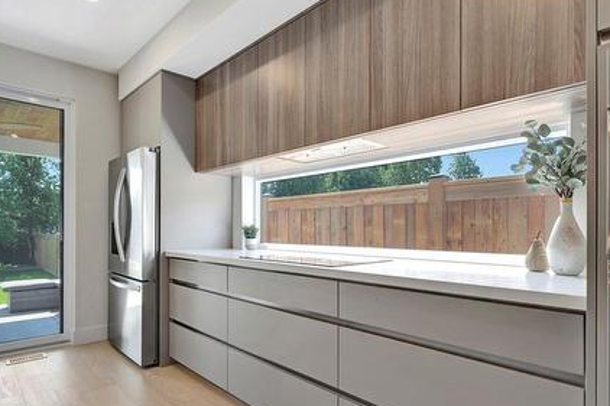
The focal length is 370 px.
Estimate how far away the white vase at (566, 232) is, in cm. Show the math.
Opposite edges: (566, 198), (566, 276)
Physical span ≈ 28.8 cm
Apparent span = 276 - 198 = 78 px
Depth = focal length * physical span / apparent span = 370 * 28.8 / 78 = 136.6 cm
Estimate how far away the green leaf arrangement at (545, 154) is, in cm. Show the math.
Opposite edges: (522, 149), (586, 176)
Physical span ≈ 26.1 cm
Apparent span = sqrt((586 - 522)^2 + (176 - 149)^2) = 69 px
Depth = focal length * physical span / apparent span = 370 * 26.1 / 69 = 140.0 cm
